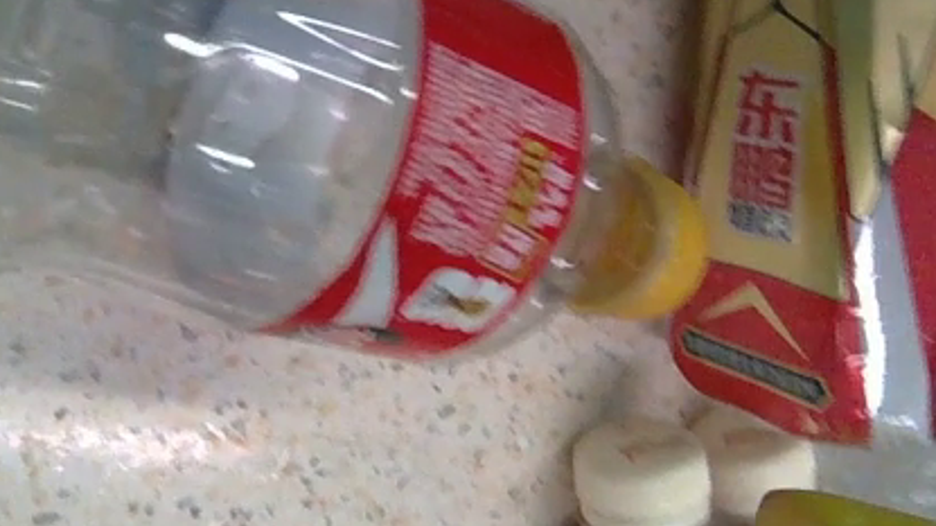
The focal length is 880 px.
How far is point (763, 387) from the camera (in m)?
0.200
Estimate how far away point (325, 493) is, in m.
0.188
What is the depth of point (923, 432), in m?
0.186
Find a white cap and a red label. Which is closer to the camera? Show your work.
White cap: pixel (643, 486), depth: about 20.4 cm
Red label: pixel (458, 247), depth: about 10.8 cm
Compare the depths: 10.8 < 20.4
Answer: red label
